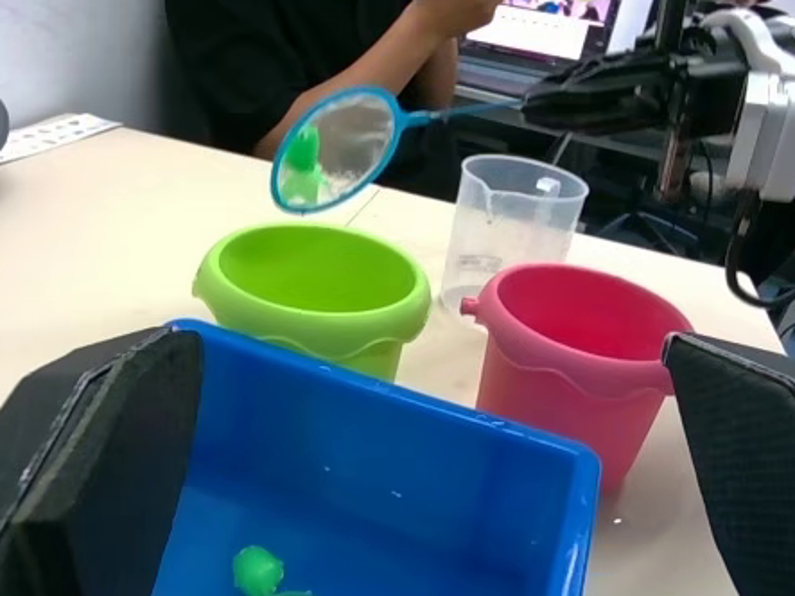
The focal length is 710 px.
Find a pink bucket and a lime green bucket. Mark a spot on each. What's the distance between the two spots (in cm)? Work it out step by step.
Pink bucket: pixel (573, 368), depth ~ 32.9 cm
Lime green bucket: pixel (334, 295), depth ~ 44.1 cm
Offset in the image plane ~ 12.8 cm
Depth offset = 44.1 - 32.9 = 11.2 cm
Distance = sqrt(offset in the image plane**2 + depth offset**2) = sqrt(12.8**2 + 11.2**2) = 17.0 cm
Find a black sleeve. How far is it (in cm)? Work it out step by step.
Location: (234, 52)
Edges: (180, 62), (277, 21)
Size in pixels = sqrt((277 - 180)**2 + (62 - 21)**2) = 105 px
Actual size ~ 13.8 cm
Distance = focal length * actual size / size in pixels = 710 * 13.8 / 105 = 93.3 cm
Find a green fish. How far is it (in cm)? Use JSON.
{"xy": [259, 573], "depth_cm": 27.1}
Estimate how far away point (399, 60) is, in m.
0.879
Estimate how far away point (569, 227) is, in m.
0.530
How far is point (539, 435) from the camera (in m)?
0.292
